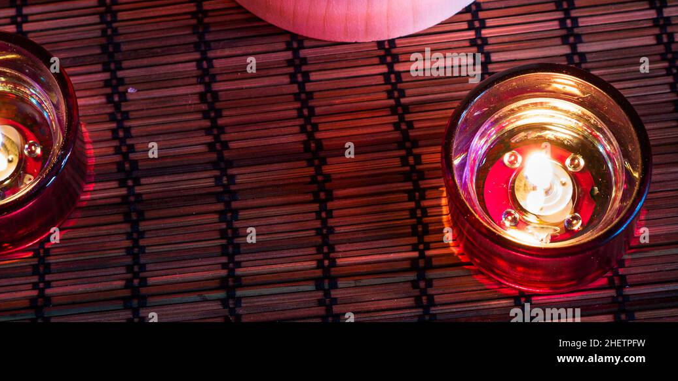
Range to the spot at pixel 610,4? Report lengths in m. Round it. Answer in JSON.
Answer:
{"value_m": 0.62}
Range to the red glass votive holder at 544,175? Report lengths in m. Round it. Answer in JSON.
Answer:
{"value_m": 0.58}
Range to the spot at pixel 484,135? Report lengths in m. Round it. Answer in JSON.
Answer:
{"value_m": 0.59}
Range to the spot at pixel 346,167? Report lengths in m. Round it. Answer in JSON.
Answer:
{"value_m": 0.60}
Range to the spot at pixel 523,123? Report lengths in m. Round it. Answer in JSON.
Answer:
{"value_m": 0.60}
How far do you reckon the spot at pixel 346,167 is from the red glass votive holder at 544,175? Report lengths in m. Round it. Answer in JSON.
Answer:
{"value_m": 0.06}
